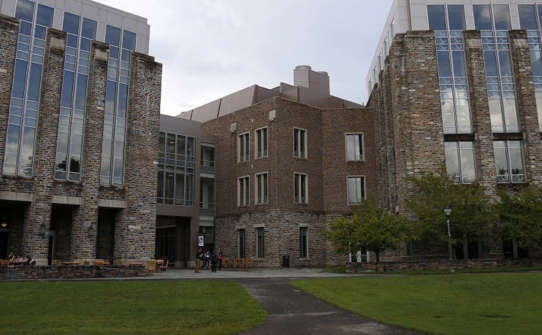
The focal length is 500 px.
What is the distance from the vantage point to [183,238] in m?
43.3

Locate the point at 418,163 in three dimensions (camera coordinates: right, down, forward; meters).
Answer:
(10.34, -0.26, 34.36)

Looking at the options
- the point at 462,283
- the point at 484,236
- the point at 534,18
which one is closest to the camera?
the point at 462,283

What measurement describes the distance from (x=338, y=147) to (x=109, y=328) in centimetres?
3419

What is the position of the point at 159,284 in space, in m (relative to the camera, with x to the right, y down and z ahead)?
(-4.49, 4.72, 20.40)

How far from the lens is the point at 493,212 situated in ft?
101

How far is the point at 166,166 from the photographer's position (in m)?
41.7

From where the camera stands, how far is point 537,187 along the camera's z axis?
106 feet

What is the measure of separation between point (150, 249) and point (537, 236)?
24.6 meters

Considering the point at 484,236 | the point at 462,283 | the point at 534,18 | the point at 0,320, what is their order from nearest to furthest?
the point at 0,320 < the point at 462,283 < the point at 484,236 < the point at 534,18

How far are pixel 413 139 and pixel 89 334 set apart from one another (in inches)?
1144

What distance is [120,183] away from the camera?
34.3 m

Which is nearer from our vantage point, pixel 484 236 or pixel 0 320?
pixel 0 320

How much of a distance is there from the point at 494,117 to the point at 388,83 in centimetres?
850

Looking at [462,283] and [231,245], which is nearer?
[462,283]

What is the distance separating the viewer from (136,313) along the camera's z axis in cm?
1233

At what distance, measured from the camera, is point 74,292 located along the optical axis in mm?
17137

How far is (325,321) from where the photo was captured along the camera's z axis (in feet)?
36.3

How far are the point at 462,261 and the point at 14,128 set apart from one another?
91.0 feet

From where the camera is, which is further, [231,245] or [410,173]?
[231,245]

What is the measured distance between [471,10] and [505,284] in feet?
87.1

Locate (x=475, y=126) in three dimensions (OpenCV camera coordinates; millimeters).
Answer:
(14778, -2949, 35256)

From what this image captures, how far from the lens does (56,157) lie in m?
31.8
